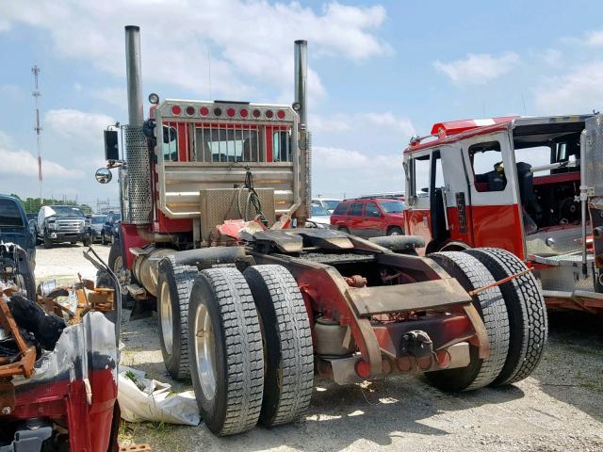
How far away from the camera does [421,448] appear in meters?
3.71

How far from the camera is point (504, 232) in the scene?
6.81 m

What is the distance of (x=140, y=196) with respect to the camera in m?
7.79

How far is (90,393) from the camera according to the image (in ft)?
8.70

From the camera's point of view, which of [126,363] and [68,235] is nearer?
[126,363]

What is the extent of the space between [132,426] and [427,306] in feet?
7.83

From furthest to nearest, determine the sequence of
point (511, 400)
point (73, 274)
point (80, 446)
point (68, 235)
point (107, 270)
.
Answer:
point (68, 235) → point (73, 274) → point (511, 400) → point (107, 270) → point (80, 446)

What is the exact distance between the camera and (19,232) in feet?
30.8

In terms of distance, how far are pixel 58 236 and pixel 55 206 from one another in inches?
100

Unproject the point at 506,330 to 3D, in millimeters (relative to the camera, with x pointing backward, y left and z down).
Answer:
(-4328, -1594, 810)

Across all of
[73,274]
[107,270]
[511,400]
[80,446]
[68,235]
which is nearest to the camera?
[80,446]

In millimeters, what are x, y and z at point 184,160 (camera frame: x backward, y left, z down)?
(-7414, 1563, -873)

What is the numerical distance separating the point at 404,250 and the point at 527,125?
7.52ft

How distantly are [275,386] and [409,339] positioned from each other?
3.22ft

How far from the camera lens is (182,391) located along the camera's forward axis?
5.18 metres

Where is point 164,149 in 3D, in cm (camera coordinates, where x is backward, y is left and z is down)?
(-729, 180, -101)

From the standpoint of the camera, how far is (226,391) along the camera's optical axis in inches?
149

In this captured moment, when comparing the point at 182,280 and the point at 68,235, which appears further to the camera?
the point at 68,235

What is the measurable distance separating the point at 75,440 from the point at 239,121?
18.3 ft

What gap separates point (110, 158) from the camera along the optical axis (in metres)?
7.78

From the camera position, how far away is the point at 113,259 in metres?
9.66

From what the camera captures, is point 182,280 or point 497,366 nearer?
point 497,366

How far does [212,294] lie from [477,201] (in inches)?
173
